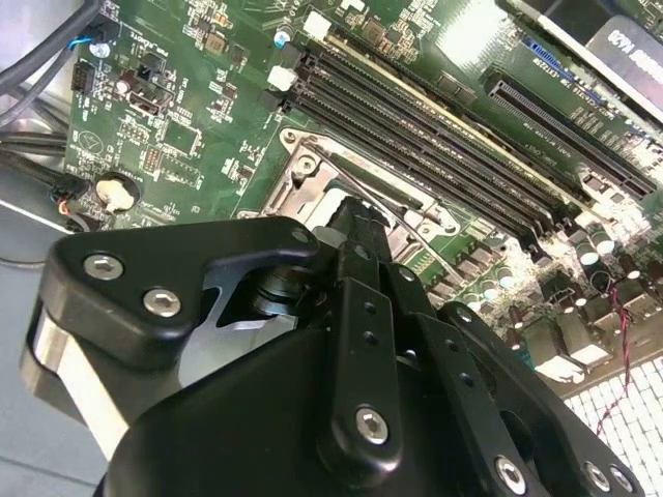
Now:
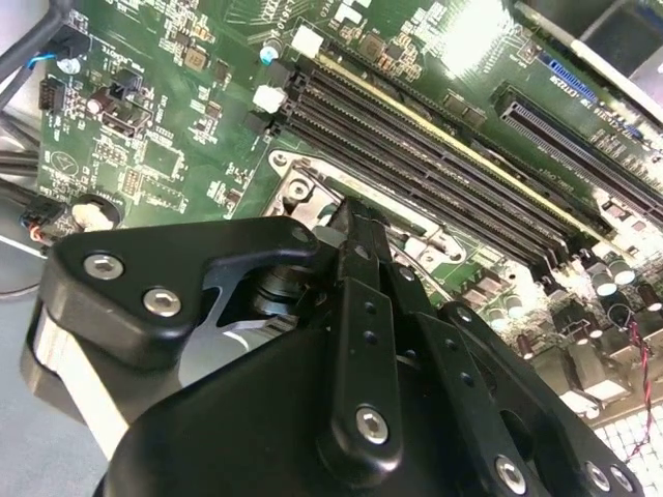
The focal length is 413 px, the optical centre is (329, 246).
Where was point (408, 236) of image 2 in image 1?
[406, 209]
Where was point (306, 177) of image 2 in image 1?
[313, 153]
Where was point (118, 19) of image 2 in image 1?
[146, 7]
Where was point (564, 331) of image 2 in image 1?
[551, 300]
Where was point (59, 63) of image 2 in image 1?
[92, 48]
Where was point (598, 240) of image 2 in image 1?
[580, 211]
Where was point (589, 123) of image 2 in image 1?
[569, 101]
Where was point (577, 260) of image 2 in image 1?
[561, 230]
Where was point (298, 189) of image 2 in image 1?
[306, 164]
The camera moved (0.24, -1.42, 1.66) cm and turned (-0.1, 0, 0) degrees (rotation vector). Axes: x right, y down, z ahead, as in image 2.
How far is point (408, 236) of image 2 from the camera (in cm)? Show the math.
Match in image 1: (406, 209)
Lens distortion: small
Corrected for the turn = (406, 209) rotated by (0.1, 0, 0) degrees = (406, 208)
Shift in y = 208 - 236 = -28 px
Pixels from centre = 208 - 246 = -38 px
Depth = (focal length · move down - pixels from centre · move ahead) / shift = (413 · (-1.42) - (-38) · 1.66) / (-28) = (-586.46 - (-63.08)) / (-28) = -523.38 / (-28) = 18.7 cm
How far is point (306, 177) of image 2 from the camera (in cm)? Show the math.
Match in image 1: (313, 153)
Lens distortion: small
Corrected for the turn = (313, 153) rotated by (0.1, 0, 0) degrees = (313, 152)
Shift in y = 152 - 177 = -25 px
Pixels from centre = 152 - 246 = -94 px
Depth = (focal length · move down - pixels from centre · move ahead) / shift = (413 · (-1.42) - (-94) · 1.66) / (-25) = (-586.46 - (-156.04)) / (-25) = -430.42 / (-25) = 17.2 cm
